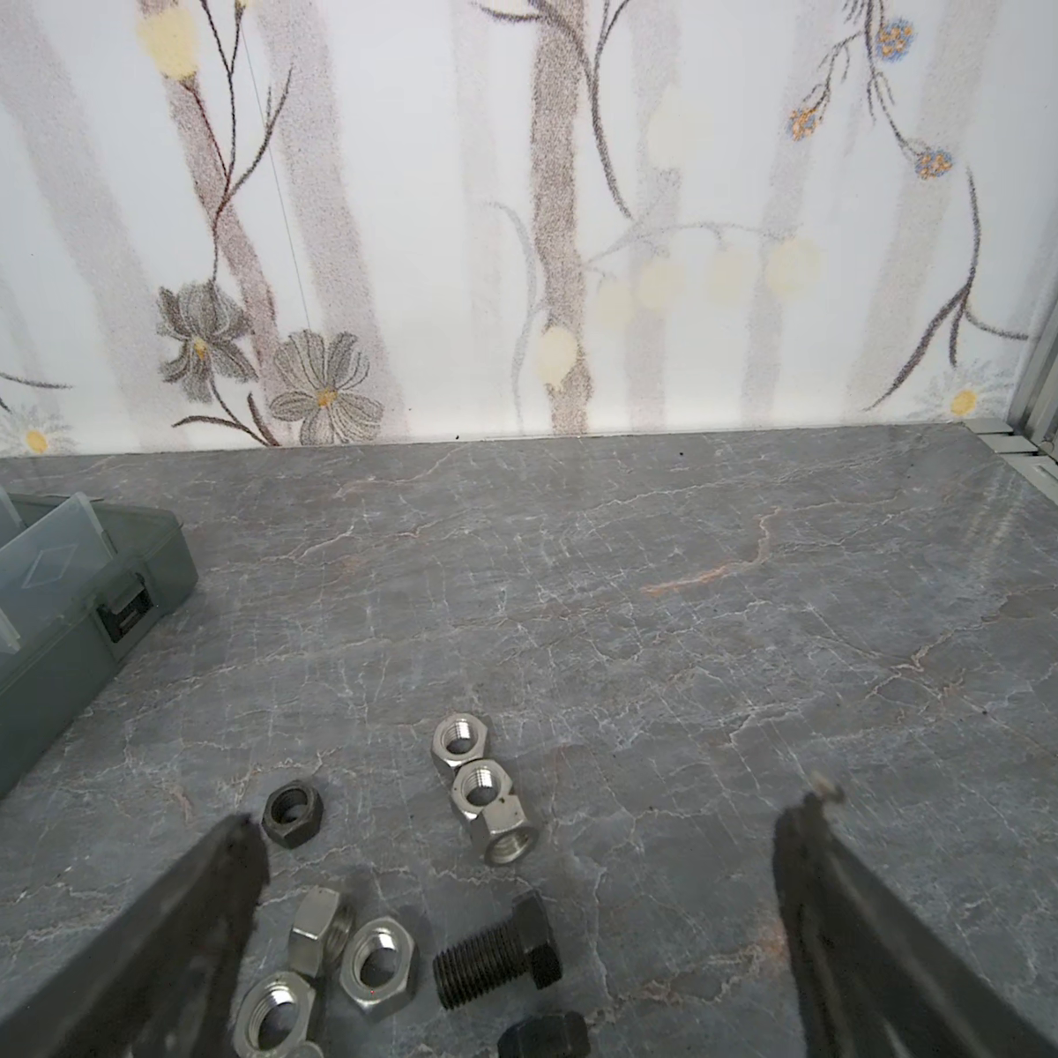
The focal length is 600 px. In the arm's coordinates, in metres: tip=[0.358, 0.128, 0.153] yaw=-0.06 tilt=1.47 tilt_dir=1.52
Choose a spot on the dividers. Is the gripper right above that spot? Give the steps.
Dividers: pixel (50, 562)
Where the gripper would land: below the picture
Gap right in the picture ~ -0.269 m
Gap up in the picture ~ 0.217 m
Picture right, in the arm's axes = (cos(yaw), sin(yaw)) = (cos(-0.06), sin(-0.06)) = (0.998, -0.060)
Picture up, in the arm's axes = (-sin(yaw), cos(yaw)) = (0.060, 0.998)
Move = gap right * picture right + gap up * picture up = -0.269 * (0.998, -0.060) + 0.217 * (0.060, 0.998) = (-0.255, 0.233) m
Target = tip + move = (0.358, 0.128) + (-0.255, 0.233) = (0.103, 0.361) m
Length of the move = sqrt((-0.255)**2 + 0.233**2) = 0.345 m
Lined up (within 0.02 m)? 0.345 >= 0.02, so no
